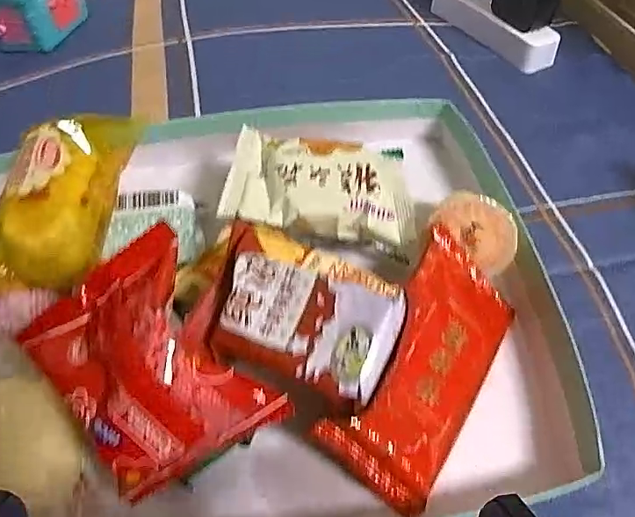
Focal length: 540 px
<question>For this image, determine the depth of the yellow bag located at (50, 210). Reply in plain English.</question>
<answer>The picture puts the yellow bag located at (50, 210) at a depth of 203mm.</answer>
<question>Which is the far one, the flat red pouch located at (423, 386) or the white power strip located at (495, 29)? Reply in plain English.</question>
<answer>Seen from the camera, of the flat red pouch located at (423, 386) and the white power strip located at (495, 29) the further one is the white power strip.</answer>
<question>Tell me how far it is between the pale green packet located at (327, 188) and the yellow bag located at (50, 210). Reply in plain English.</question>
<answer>The pale green packet located at (327, 188) and the yellow bag located at (50, 210) are 123mm apart.</answer>
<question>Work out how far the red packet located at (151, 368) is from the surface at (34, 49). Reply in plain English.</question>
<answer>The straight-line distance between the red packet located at (151, 368) and the surface at (34, 49) is 400mm.</answer>
